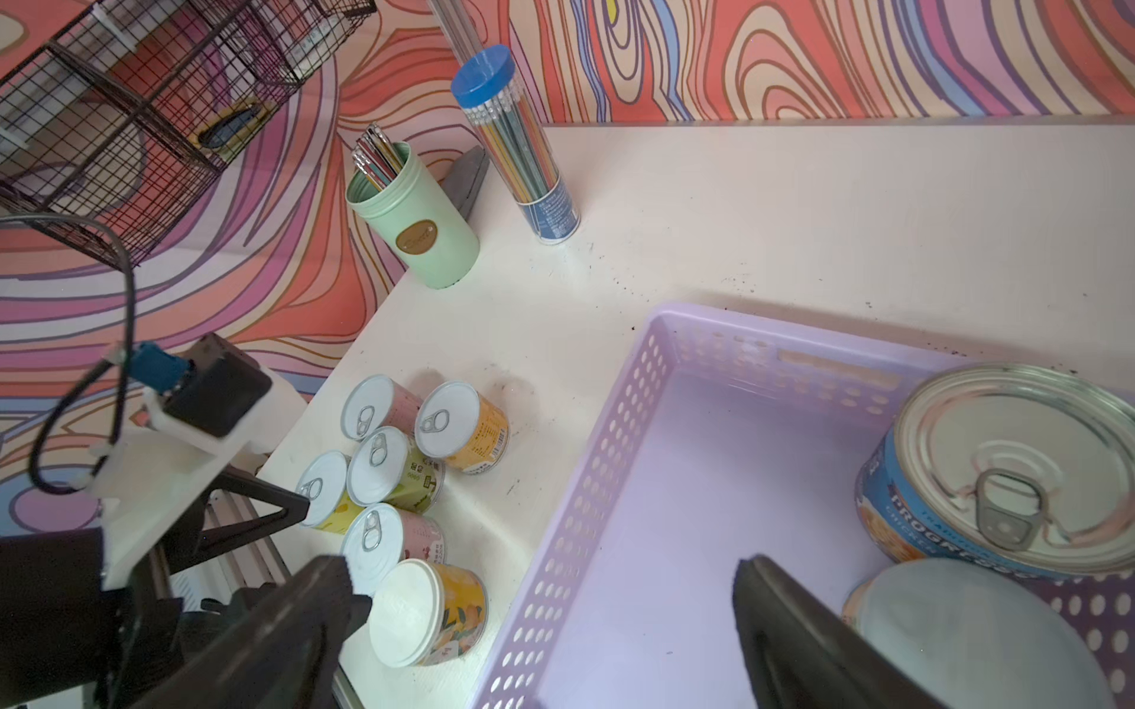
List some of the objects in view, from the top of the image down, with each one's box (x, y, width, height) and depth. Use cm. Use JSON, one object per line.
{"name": "clear pencil tube", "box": [452, 45, 127, 198], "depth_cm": 39.2}
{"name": "green pencil cup", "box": [346, 142, 133, 147], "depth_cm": 50.3}
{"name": "purple plastic basket", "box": [469, 305, 666, 404], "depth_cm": 33.7}
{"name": "small tin can", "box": [340, 375, 81, 65], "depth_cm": 44.8}
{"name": "small tin can", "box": [415, 381, 94, 93], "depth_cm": 38.8}
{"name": "small tin can", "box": [346, 427, 100, 87], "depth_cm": 39.6}
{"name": "can with white lid", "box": [368, 559, 119, 109], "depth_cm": 29.6}
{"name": "can with white lid", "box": [842, 559, 273, 150], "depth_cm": 17.4}

